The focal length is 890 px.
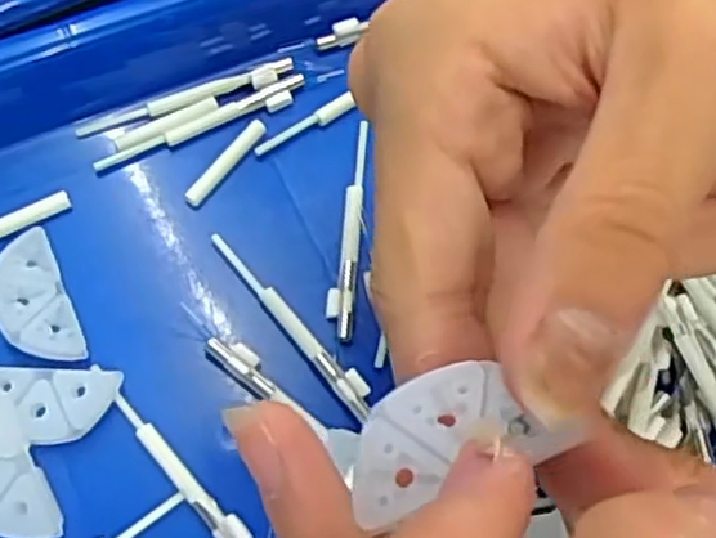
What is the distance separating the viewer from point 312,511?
14.1 cm

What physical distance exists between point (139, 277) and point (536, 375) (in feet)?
0.516

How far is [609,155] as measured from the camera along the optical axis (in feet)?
0.444

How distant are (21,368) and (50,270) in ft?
0.092

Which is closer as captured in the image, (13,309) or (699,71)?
(699,71)

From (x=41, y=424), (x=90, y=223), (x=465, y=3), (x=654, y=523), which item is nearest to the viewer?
(x=654, y=523)

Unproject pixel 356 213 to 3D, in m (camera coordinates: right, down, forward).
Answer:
(-0.001, -0.017, 0.269)

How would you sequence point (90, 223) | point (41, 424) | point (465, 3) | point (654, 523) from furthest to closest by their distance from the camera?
point (90, 223) > point (41, 424) > point (465, 3) > point (654, 523)

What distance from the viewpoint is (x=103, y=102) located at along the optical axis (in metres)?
0.276

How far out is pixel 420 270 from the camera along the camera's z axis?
154 millimetres

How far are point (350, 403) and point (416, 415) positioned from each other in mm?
104

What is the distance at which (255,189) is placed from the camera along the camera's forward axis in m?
0.273

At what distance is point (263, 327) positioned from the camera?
0.833 feet

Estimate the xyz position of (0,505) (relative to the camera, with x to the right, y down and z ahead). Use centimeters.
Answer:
(-9.0, 5.9, 22.6)

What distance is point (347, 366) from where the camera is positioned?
0.844ft

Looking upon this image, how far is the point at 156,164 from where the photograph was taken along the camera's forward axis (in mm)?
270

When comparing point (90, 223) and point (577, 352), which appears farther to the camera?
point (90, 223)

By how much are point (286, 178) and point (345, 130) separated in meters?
0.024

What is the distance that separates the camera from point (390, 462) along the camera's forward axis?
0.470ft

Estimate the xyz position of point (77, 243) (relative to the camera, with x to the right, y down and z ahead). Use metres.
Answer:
(-0.082, -0.007, 0.259)

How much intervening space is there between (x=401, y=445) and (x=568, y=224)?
4.4 cm

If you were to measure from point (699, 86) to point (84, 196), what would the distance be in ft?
0.606
